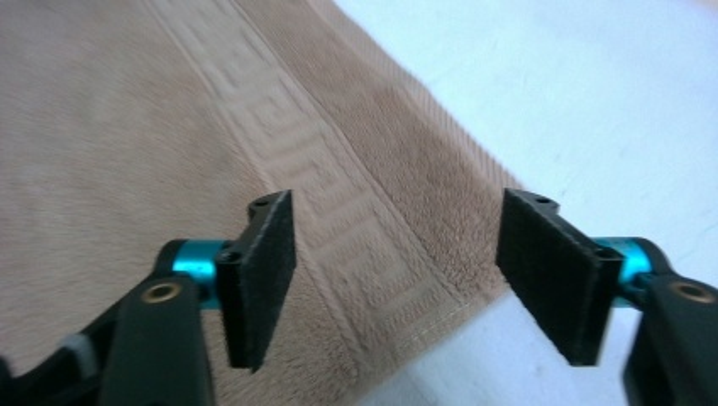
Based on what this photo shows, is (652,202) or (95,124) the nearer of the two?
(652,202)

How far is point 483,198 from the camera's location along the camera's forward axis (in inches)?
6.20

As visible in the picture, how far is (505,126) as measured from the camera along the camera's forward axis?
176 millimetres

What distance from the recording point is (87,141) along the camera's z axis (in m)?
0.185

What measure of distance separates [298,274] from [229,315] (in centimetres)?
7.4

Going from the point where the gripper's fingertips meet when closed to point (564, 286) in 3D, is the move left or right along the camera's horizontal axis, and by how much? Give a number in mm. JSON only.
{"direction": "right", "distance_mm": 33}

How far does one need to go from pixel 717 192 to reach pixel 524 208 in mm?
128

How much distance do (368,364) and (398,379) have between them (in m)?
0.011

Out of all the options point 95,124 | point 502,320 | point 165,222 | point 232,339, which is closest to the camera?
point 232,339

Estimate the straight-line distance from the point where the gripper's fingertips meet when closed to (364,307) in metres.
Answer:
0.042

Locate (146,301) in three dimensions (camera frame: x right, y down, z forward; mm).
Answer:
(-36, 17, 62)

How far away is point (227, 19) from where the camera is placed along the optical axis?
0.745 feet

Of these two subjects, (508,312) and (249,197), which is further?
(249,197)

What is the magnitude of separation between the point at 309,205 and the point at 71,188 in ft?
0.372

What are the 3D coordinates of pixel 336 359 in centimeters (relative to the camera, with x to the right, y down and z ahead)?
(-0.8, 5.5, 12.9)

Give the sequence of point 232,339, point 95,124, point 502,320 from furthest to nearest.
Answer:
point 95,124 > point 502,320 > point 232,339

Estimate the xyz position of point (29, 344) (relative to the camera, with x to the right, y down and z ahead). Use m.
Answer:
(-0.123, 0.053, 0.137)

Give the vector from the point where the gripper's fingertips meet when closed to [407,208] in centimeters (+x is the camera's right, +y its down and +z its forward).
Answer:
(1.2, -0.4, 4.5)

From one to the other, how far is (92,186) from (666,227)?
0.251 meters

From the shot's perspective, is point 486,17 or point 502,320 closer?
point 502,320

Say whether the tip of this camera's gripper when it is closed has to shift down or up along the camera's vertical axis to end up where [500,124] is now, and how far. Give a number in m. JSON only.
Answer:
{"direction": "up", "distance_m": 0.044}

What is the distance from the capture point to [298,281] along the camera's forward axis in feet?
0.471

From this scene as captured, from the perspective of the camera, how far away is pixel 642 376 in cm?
6.2

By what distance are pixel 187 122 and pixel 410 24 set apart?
0.449 feet

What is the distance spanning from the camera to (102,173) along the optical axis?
0.174m

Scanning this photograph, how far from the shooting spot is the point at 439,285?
0.460 feet

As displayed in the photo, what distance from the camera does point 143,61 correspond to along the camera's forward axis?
0.696ft
